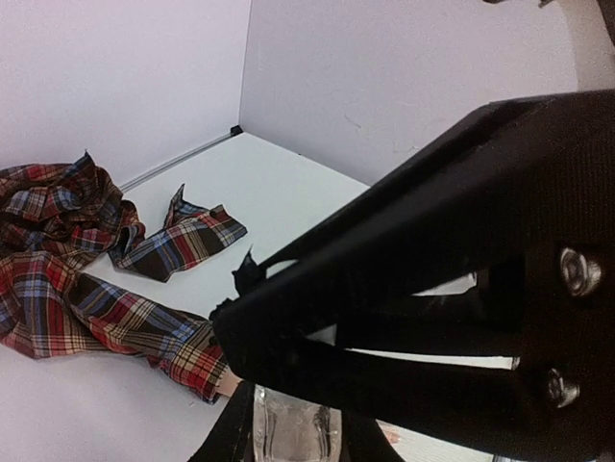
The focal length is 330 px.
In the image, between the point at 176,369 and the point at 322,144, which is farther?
the point at 322,144

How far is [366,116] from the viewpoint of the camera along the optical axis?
0.644 m

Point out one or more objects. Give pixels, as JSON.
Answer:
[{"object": "small clear glass bottle", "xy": [290, 435]}]

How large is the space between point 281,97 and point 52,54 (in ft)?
1.658

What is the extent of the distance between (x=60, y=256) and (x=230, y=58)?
1.840 ft

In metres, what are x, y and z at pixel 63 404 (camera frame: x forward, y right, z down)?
(0.258, -0.259, 0.197)

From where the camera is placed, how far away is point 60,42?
34.1cm

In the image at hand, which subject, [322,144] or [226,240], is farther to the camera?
[322,144]

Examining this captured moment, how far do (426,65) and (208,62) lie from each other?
1.470 feet

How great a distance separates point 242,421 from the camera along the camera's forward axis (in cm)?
6.7

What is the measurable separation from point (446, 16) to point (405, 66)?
0.127 metres

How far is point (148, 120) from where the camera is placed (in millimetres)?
573

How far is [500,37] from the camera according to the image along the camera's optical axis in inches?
16.82

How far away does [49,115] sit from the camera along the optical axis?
1.258 feet

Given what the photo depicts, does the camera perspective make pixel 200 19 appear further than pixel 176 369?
Yes

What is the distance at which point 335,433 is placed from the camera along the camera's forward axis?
6.9 cm

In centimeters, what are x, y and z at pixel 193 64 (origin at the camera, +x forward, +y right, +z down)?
(60.1, -21.9, -33.2)

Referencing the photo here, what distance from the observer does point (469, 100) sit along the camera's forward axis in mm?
515
